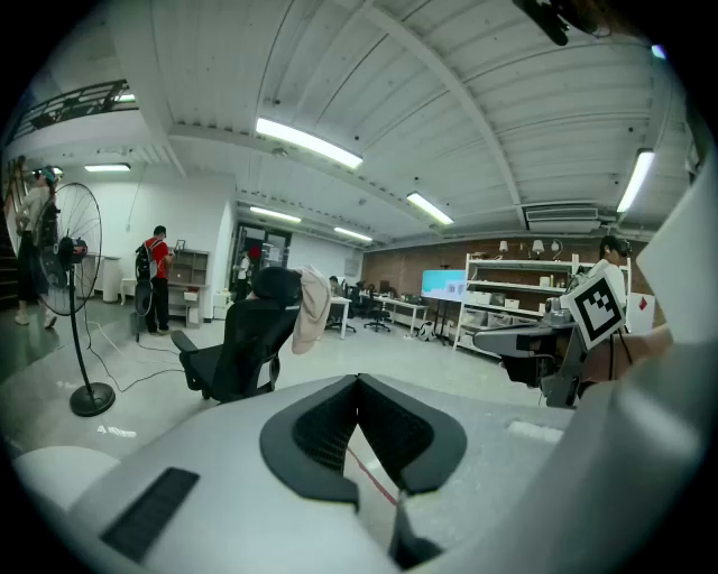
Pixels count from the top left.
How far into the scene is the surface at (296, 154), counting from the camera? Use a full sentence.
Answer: The surface at (296, 154) lies at roughly 6.7 feet from the camera.
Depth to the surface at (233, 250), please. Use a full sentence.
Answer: The photo places the surface at (233, 250) at a depth of 14.8 feet.
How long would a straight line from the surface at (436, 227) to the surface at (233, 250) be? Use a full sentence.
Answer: Between the surface at (436, 227) and the surface at (233, 250), the distance is 19.5 feet.
